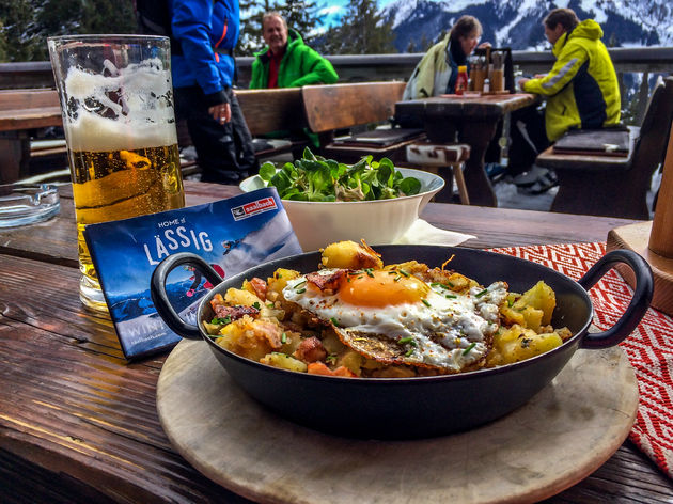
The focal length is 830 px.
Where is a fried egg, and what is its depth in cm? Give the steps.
Position in the image: (403, 316)
Endpoints: (283, 290), (492, 333)
Size in the image = sqrt((492 - 283)^2 + (333 - 290)^2) = 213 px
Real size ≈ 12.9 cm
Distance = focal length * real size / size in the image = 830 * 12.9 / 213 = 50.3 cm
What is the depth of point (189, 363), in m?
0.54
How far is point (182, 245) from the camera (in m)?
0.61
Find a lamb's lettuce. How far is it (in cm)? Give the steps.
Position in the image: (337, 180)
Endpoints: (260, 176), (420, 183)
Size in the image = sqrt((420 - 260)^2 + (183 - 176)^2) = 160 px
Real size ≈ 14.5 cm
Distance = focal length * real size / size in the image = 830 * 14.5 / 160 = 75.2 cm
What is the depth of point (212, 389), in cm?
51.0
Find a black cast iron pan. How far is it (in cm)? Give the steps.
Position in the image: (434, 391)
Endpoints: (182, 335), (635, 327)
Size in the image = sqrt((635 - 182)^2 + (335 - 327)^2) = 453 px
Real size ≈ 24.8 cm
Distance = focal length * real size / size in the image = 830 * 24.8 / 453 = 45.4 cm
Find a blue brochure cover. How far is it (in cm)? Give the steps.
Position in the image: (183, 233)
Endpoints: (106, 297), (283, 209)
Size in the image = sqrt((283 - 106)^2 + (297 - 209)^2) = 198 px
Real size ≈ 14.3 cm
Distance = focal length * real size / size in the image = 830 * 14.3 / 198 = 59.9 cm
